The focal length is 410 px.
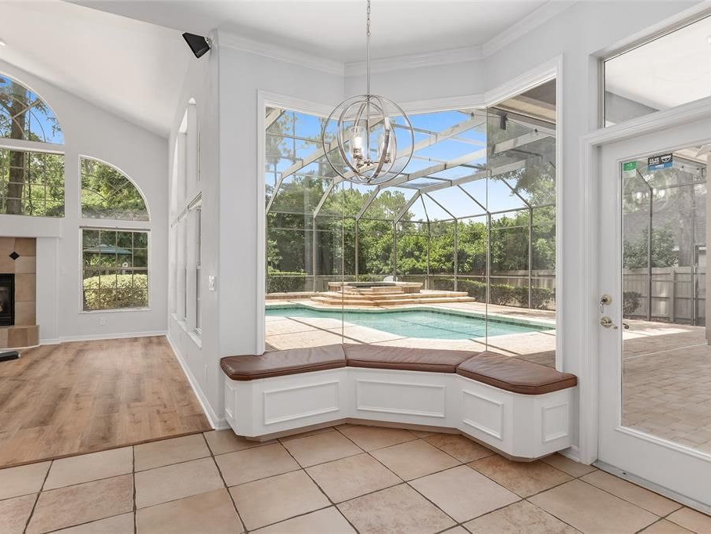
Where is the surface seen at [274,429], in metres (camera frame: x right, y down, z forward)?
(-0.59, 1.18, 2.97)

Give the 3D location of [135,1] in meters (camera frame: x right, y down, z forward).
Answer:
(-1.55, -1.88, 2.92)

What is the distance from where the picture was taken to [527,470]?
2.54m

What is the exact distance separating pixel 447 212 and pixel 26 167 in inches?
283

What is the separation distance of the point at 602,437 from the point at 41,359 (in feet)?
22.5

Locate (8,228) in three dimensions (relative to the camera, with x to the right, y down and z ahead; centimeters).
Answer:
(-544, -61, 651)

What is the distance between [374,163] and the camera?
2.19 metres

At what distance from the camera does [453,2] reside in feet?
9.18

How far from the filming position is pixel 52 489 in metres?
2.42

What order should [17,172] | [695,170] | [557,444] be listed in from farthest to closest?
1. [17,172]
2. [557,444]
3. [695,170]

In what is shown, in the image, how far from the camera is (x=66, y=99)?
7.01 meters

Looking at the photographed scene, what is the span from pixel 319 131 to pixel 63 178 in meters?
5.70

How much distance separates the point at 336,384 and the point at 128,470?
147 cm

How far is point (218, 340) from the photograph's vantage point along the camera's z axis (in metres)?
3.27

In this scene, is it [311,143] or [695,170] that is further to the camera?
[311,143]

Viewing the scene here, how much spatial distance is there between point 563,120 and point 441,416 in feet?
7.57

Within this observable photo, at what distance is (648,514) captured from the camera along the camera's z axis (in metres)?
2.05

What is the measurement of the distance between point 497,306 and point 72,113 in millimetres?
7653

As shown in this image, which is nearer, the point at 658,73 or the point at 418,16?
the point at 658,73

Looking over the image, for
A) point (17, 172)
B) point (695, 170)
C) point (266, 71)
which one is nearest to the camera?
point (695, 170)

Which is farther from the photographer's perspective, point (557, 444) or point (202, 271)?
point (202, 271)

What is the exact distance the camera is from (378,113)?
326cm

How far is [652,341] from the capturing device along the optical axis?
238 centimetres
